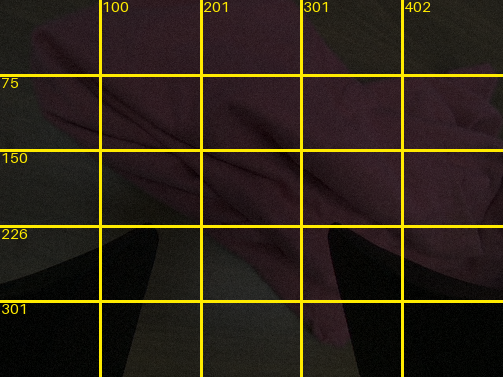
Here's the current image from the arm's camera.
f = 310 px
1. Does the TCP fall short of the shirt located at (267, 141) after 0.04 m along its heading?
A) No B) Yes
B
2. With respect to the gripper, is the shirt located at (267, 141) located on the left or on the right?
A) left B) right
B
